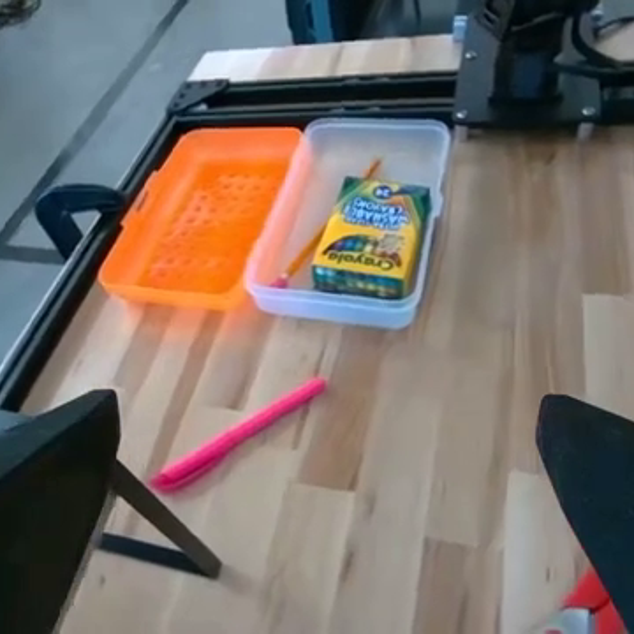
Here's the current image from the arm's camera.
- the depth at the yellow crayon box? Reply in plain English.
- That's 43.5 cm.
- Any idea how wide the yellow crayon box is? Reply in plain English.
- roughly 7.6 cm
